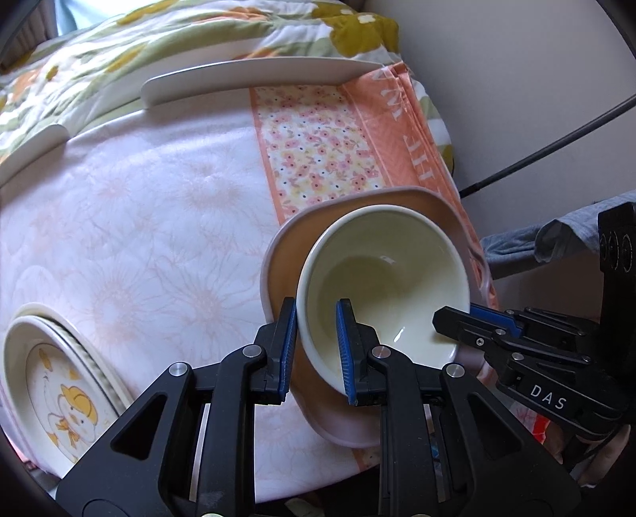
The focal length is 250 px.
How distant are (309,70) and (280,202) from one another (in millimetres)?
150

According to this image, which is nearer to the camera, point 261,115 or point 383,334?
point 383,334

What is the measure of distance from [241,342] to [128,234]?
4.84 inches

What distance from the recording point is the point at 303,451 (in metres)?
0.14

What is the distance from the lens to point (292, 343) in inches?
3.62

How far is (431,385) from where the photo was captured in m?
0.07

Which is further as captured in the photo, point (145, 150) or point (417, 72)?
point (417, 72)

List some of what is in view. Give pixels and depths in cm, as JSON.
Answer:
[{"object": "glossy cream ceramic bowl", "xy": [382, 286], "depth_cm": 15.7}]

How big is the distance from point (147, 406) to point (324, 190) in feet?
0.62

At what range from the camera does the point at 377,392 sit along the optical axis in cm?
6.5

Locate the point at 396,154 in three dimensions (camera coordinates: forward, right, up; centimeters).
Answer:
(22.0, 7.7, 8.7)

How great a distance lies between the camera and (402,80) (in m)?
0.20

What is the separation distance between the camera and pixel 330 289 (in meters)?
0.14

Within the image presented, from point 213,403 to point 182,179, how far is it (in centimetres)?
17.4

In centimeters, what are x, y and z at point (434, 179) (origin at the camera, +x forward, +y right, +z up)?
(19.4, 10.3, 5.6)

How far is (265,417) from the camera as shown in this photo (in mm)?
144

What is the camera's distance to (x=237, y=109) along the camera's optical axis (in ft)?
0.66

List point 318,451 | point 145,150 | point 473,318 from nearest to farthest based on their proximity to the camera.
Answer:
point 473,318 → point 318,451 → point 145,150
